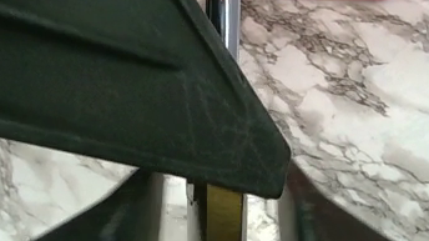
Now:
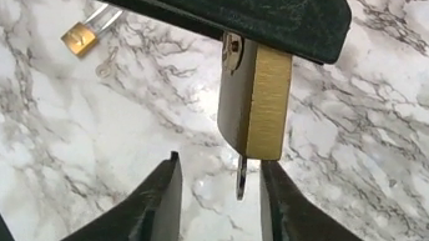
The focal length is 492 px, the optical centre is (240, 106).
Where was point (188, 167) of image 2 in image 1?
out of view
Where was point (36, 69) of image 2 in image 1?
[16, 155]
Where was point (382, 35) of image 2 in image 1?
[344, 100]
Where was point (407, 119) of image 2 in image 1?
[374, 178]
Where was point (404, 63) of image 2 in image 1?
[367, 124]
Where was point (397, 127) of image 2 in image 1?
[365, 187]
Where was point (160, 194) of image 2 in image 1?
on the gripper
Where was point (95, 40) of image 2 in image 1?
hidden
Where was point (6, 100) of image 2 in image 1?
out of view
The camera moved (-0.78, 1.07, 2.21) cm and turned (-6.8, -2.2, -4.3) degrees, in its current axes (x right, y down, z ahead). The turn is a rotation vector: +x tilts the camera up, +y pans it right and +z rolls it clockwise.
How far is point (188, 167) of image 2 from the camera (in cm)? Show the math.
Match in image 1: out of view, so can't triangulate
Estimated depth ~ 42.1 cm
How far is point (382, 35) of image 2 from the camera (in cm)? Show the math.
Match in image 1: (344, 100)
Lens distortion: small
Without the rotation = (344, 100) rotated by (6.8, 2.2, 4.3) degrees = (367, 50)
Parallax in x = 367 - 382 = -15 px
Pixels from centre = 367 - 240 = 127 px
Depth = (focal length * move right - pixels from centre * move ahead) / parallax = (492 * (-0.78) - 127 * 2.21) / (-15) = (-383.76 - 280.67) / (-15) = -664.43 / (-15) = 44.3 cm
